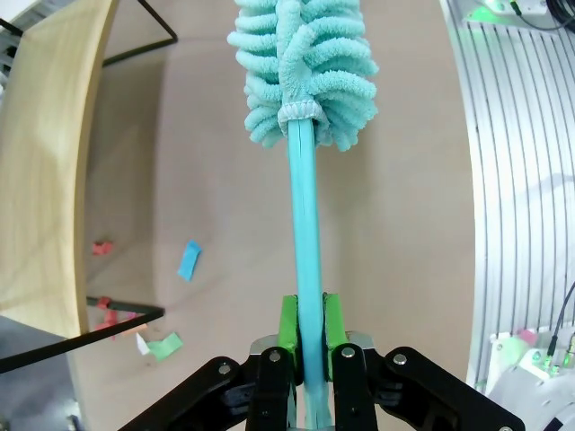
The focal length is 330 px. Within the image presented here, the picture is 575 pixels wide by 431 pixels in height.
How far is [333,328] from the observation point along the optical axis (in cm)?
11.9

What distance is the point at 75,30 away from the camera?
272 millimetres

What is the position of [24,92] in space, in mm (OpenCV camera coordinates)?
(-333, -160, 284)

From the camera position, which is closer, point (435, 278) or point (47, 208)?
point (47, 208)

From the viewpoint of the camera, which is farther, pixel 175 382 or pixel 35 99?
pixel 175 382

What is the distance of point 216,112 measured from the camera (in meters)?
0.407

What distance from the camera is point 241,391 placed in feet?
0.316

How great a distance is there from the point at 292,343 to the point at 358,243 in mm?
266

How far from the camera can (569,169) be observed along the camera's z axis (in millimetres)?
442

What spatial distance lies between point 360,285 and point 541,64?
0.582m

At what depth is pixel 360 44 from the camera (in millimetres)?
112

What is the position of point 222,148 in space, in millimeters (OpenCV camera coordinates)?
(-88, -92, 402)

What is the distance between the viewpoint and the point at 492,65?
478mm

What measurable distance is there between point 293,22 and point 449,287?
0.338 m

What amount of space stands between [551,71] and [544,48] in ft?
0.180

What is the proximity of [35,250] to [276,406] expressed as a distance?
0.317 m

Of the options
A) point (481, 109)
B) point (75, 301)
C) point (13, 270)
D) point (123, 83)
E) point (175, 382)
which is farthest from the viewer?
point (481, 109)

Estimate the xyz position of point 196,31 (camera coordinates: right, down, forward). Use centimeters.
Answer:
(-14.4, -28.6, 42.2)

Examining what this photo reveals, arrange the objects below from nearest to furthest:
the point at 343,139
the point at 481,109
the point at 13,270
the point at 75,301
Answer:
the point at 343,139 < the point at 75,301 < the point at 13,270 < the point at 481,109

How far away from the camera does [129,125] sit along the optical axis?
43.2 centimetres

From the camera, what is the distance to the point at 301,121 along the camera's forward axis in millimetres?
113

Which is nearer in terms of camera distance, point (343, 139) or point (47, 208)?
point (343, 139)

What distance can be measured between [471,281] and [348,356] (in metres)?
0.310
